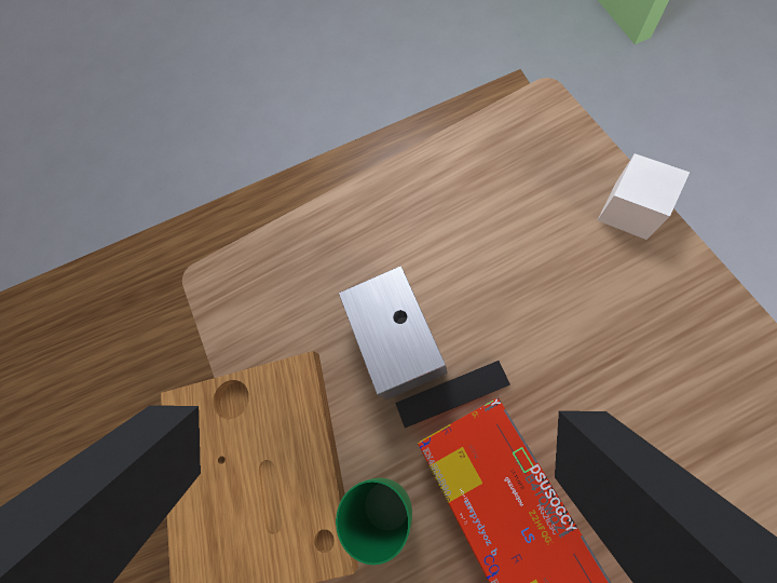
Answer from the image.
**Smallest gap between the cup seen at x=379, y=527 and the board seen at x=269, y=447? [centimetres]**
1.3

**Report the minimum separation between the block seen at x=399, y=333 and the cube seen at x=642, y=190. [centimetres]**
17.9

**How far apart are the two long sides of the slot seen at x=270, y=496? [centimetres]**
1.3

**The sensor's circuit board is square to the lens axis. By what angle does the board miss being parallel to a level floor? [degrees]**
20

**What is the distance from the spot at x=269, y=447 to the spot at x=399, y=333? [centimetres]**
14.4

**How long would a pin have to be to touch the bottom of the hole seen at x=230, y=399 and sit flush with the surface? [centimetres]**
1.3

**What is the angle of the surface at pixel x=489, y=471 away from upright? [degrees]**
90

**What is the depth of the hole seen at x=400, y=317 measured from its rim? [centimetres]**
2.2

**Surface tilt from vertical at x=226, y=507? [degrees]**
90

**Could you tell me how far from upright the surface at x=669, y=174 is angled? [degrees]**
90

